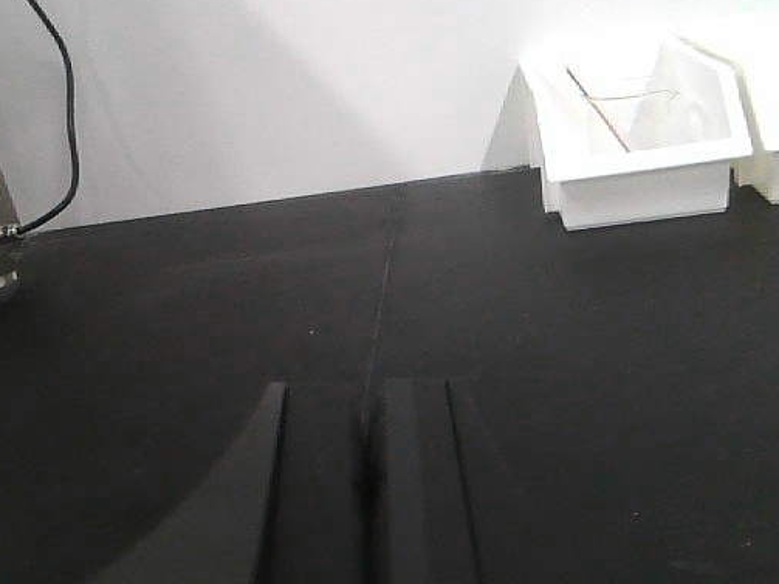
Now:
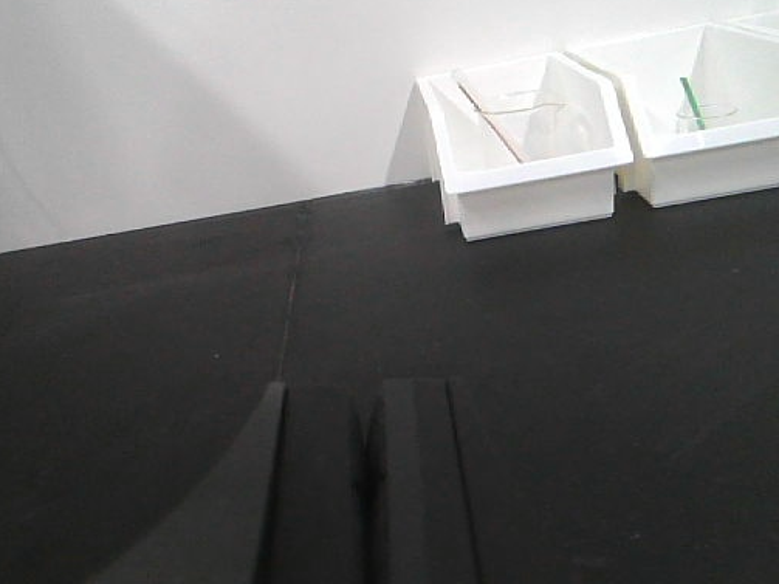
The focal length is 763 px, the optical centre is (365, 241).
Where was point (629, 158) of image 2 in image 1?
[747, 151]
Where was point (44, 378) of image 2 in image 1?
[147, 344]
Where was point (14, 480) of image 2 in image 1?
[120, 439]
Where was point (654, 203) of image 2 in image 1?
[772, 199]
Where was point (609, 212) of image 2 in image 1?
[722, 207]
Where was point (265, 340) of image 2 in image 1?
[359, 319]
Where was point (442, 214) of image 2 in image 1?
[541, 202]
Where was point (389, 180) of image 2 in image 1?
[486, 165]
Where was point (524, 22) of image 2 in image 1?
[637, 5]
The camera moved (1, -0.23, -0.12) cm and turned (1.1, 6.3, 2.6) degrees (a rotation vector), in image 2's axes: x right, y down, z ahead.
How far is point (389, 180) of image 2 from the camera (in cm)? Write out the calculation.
Same point in image 1: (486, 165)
Lens distortion: small
With the camera's turn undone = (486, 165) rotated by (-1.1, -6.3, -2.6) degrees = (398, 177)
Parallax in x = 398 - 389 = 9 px, too small to triangulate
Estimated depth ≈ 86.2 cm
